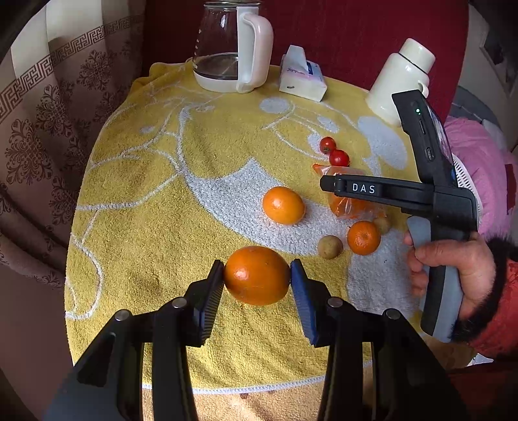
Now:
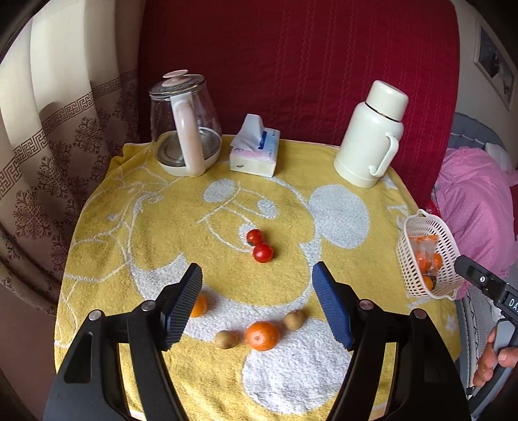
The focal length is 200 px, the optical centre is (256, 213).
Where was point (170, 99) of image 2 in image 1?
[235, 8]
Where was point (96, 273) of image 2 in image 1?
[129, 195]
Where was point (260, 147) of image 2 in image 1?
[310, 73]
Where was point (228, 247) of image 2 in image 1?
[302, 154]
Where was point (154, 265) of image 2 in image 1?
[219, 172]
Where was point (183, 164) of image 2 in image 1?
[233, 78]
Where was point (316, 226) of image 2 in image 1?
[370, 146]
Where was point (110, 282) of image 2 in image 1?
[155, 201]
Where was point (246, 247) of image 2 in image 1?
[319, 155]
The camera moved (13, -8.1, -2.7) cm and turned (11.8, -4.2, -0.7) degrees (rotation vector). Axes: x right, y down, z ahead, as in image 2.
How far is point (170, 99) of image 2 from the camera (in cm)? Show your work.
Same point in image 1: (235, 8)
Lens distortion: too large to triangulate
Depth by eye: about 26.5 cm
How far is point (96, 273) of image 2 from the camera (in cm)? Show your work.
Same point in image 1: (129, 195)
Lens distortion: too large to triangulate
Depth by eye: about 23.9 cm
